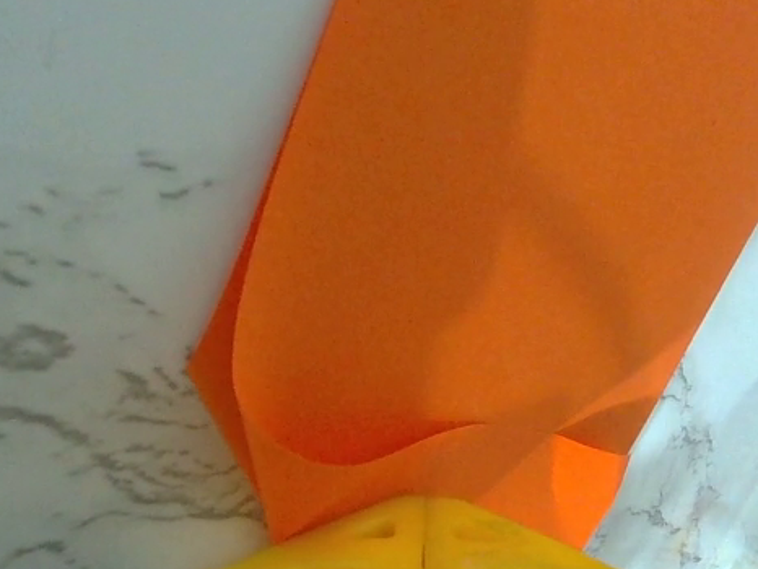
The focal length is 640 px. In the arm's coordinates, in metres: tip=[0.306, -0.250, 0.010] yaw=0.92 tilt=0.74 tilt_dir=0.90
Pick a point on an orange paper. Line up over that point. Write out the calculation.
Orange paper: pixel (540, 145)
Where the gripper would land: (423, 531)
Gap right in the picture ≈ 0.019 m
Gap up in the picture ≈ 0.055 m
Picture right, in the arm's axes = (cos(yaw), sin(yaw)) = (cos(0.92), sin(0.92)) = (0.606, 0.796)
Picture up, in the arm's axes = (-sin(yaw), cos(yaw)) = (-0.796, 0.606)
Move = gap right * picture right + gap up * picture up = 0.019 * (0.606, 0.796) + 0.055 * (-0.796, 0.606) = (-0.032, 0.048) m
Target = tip + move = (0.306, -0.250) + (-0.032, 0.048) = (0.274, -0.202) m
Length of the move = sqrt((-0.032)^2 + 0.048^2) = 0.058 m
Lined up before the move (within 0.02 m)? 0.058 >= 0.02, so no
